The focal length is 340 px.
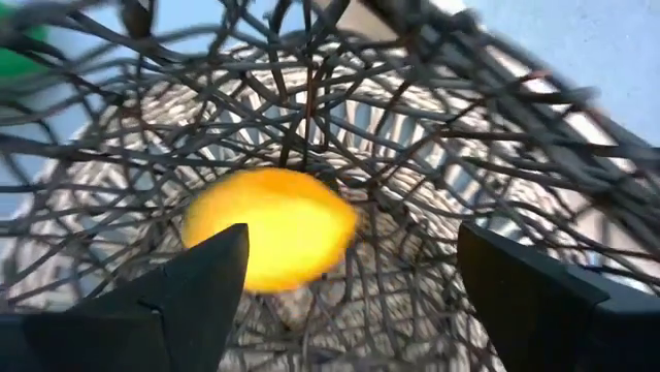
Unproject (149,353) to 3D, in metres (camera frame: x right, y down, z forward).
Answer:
(-0.029, 0.028, 0.054)

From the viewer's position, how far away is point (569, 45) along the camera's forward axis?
21.1 cm

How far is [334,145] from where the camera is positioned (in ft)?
0.63

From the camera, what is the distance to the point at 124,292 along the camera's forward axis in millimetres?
63

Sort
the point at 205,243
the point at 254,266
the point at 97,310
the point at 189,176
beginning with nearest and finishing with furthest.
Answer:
the point at 97,310
the point at 205,243
the point at 254,266
the point at 189,176

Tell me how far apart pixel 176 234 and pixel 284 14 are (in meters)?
0.15

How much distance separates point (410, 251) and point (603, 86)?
0.16 metres

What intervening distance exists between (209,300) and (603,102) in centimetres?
25.4

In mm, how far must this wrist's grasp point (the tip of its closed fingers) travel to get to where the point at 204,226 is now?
72

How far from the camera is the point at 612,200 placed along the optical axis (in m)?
0.12

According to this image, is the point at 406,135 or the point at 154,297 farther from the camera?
the point at 406,135

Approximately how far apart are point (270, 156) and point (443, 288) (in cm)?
13.2

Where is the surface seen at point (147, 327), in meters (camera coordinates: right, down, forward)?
(-0.029, 0.023, 0.054)

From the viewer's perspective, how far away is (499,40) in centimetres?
20.9

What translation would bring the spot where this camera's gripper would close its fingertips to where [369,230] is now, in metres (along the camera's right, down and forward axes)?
(0.015, 0.011, 0.096)

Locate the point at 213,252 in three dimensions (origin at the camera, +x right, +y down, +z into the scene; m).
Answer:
(-0.028, 0.017, 0.082)

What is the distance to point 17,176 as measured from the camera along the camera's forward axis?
0.20 meters

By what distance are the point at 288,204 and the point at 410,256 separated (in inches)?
3.83

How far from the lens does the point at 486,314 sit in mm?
90

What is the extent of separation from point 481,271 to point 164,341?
0.253 ft

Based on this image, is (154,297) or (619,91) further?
(619,91)

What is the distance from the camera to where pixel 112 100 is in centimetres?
13.6

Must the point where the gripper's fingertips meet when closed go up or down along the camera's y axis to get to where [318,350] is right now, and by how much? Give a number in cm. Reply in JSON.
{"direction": "down", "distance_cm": 8.3}

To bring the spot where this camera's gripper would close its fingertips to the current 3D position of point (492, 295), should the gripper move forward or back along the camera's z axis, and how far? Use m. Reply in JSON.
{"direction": "back", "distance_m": 0.023}

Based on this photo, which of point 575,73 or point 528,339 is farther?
point 575,73

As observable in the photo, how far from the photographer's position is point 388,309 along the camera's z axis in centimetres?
20.3

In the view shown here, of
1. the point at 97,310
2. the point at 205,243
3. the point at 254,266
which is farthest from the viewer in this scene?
the point at 254,266
